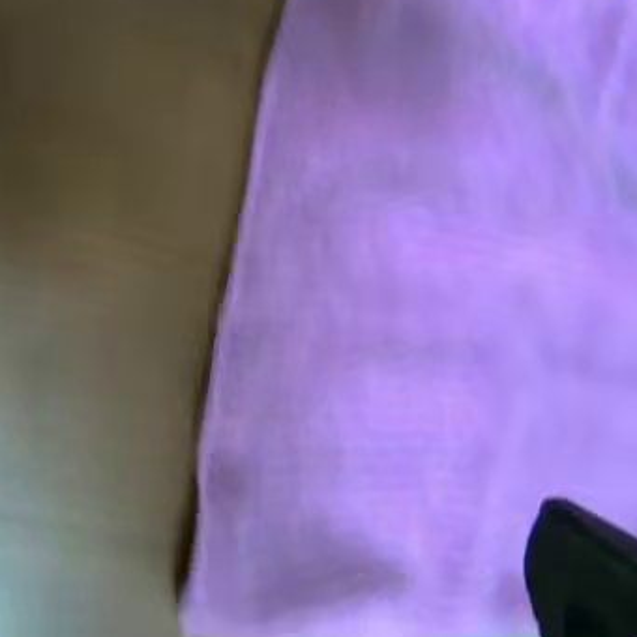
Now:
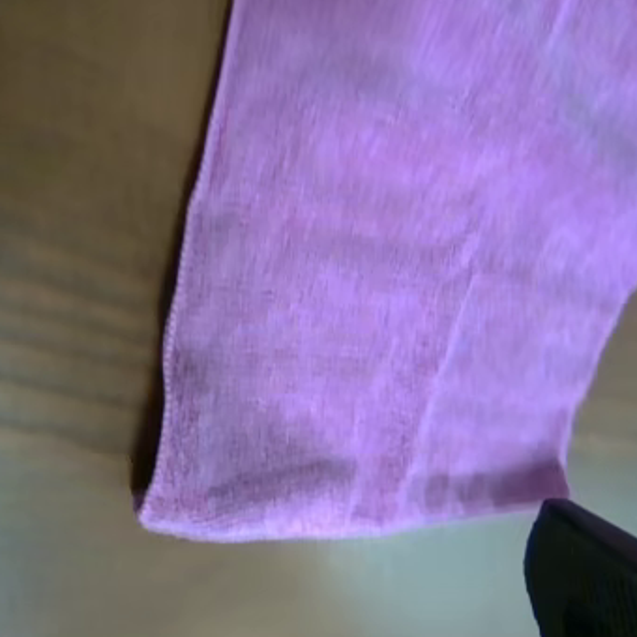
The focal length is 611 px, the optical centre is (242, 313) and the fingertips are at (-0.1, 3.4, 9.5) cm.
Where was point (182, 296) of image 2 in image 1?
[217, 402]
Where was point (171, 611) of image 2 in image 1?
out of view
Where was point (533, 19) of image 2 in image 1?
[572, 109]
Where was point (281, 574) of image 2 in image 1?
out of view
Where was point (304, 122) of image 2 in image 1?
[334, 234]
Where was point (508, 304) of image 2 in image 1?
[574, 396]
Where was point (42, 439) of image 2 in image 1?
[80, 539]
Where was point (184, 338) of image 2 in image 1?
[220, 442]
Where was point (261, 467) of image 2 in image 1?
[308, 566]
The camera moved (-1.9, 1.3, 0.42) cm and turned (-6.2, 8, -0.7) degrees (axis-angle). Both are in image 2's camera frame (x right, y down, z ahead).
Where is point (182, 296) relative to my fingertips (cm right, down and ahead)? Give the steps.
In image 1: (217, 402)
Lens distortion: small
With the camera's turn undone = (217, 402) rotated by (6.2, -8, 0.7) degrees = (130, 335)
Shift in x = 130 - 182 = -52 px
Pixels from centre = 130 - 242 = -112 px
Depth = (focal length * move right - pixels from centre * move ahead) / shift = (611 * (-1.9) - (-112) * 0.42) / (-52) = (-1160.9 - (-47.04)) / (-52) = -1113.86 / (-52) = 21.4 cm
Right of the camera = (x - centre x) * depth / focal length = (182 - 242) * 21.4 / 611 = -2.1 cm
Down from the camera = (y - centre y) * depth / focal length = (296 - 313) * 21.4 / 611 = -0.6 cm
Offset = (right, down, depth) - fingertips = (-2.1, -0.6, 21.4) - (-0.1, 3.4, 9.5) = (-2.0, -4.0, 11.9) cm
If I closed now, would that point be between the fingertips? no
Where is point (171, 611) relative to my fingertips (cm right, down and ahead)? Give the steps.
In image 1: out of view, so can't triangulate
Depth ~ 26.2 cm
Right of the camera = (x - centre x) * depth / focal length = (171 - 242) * 26.2 / 611 = -3.0 cm
Down from the camera = (y - centre y) * depth / focal length = (611 - 313) * 26.2 / 611 = 12.8 cm
Offset = (right, down, depth) - fingertips = (-3.0, 12.8, 26.2) - (-0.1, 3.4, 9.5) = (-2.9, 9.4, 16.7) cm
If I closed now, would that point be between the fingertips? no
